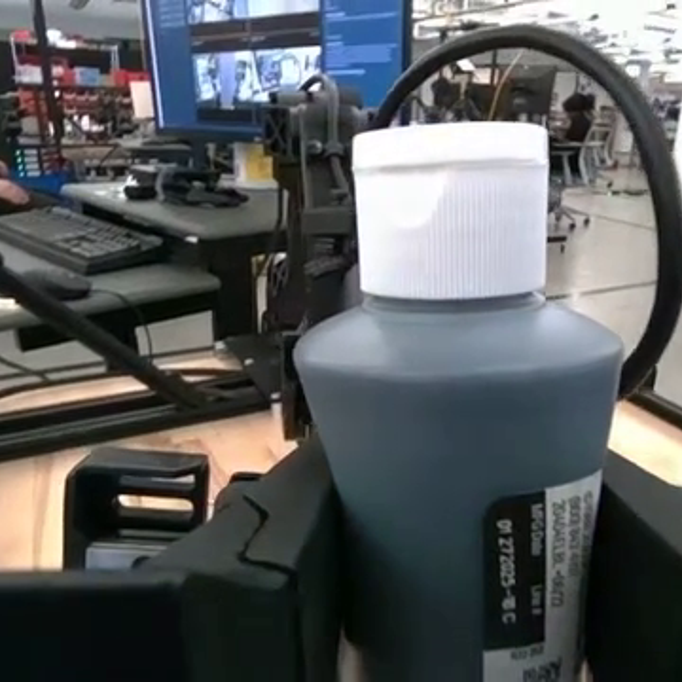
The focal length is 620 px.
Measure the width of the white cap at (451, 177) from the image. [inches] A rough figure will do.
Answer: 1 inch.
